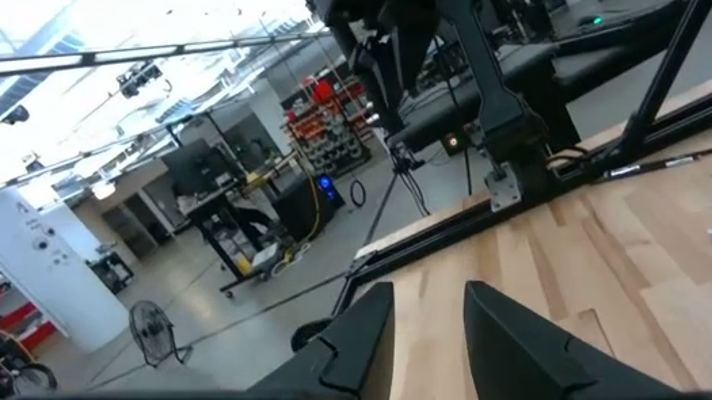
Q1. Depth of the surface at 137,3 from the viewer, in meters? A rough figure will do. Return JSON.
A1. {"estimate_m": 5.2}

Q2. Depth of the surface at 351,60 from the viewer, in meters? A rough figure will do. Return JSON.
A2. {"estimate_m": 0.5}

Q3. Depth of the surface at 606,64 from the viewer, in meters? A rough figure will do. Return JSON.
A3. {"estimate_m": 1.0}

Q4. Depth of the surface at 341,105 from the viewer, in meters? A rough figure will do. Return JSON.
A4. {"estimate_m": 6.0}

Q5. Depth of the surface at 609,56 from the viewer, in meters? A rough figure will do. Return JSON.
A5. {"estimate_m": 1.0}

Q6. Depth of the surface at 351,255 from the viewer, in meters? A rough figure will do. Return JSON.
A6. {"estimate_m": 3.8}

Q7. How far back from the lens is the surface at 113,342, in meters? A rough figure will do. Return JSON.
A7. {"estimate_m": 5.4}

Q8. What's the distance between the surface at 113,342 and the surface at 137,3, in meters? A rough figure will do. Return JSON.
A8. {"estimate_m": 3.9}

